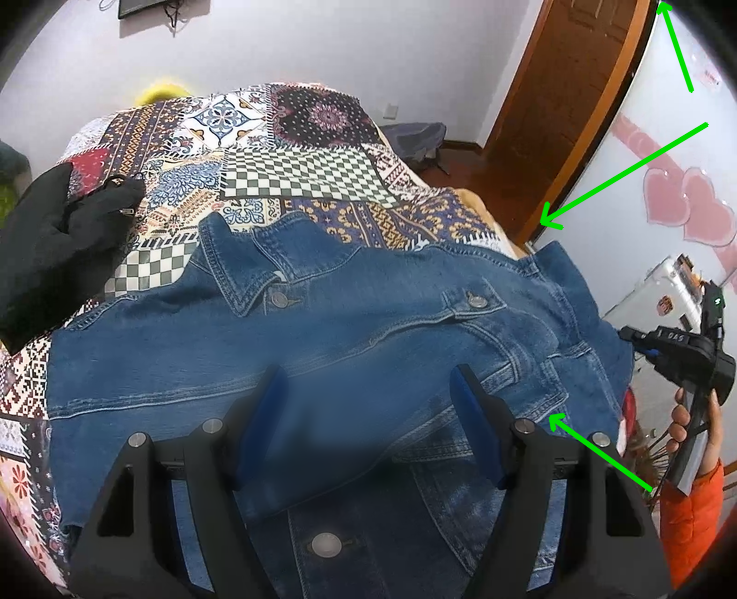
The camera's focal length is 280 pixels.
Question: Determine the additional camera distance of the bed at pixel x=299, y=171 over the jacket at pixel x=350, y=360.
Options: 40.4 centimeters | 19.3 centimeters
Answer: 19.3 centimeters

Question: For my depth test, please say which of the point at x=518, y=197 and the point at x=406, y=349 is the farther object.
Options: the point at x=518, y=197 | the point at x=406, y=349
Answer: the point at x=518, y=197

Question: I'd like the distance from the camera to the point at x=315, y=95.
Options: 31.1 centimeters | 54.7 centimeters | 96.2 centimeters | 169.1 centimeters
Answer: 54.7 centimeters

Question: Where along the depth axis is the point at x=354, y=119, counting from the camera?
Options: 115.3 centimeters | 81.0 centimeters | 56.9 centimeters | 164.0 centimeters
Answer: 56.9 centimeters

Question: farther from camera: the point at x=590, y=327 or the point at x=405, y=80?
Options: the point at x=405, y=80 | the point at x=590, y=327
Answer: the point at x=405, y=80

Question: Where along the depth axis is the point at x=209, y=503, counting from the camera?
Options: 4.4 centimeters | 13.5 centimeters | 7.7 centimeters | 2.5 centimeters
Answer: 4.4 centimeters

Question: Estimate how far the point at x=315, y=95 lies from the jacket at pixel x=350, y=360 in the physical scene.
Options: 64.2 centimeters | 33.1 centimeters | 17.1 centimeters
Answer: 64.2 centimeters

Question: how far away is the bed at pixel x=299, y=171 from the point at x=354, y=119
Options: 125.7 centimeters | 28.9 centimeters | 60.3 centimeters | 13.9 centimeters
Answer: 28.9 centimeters

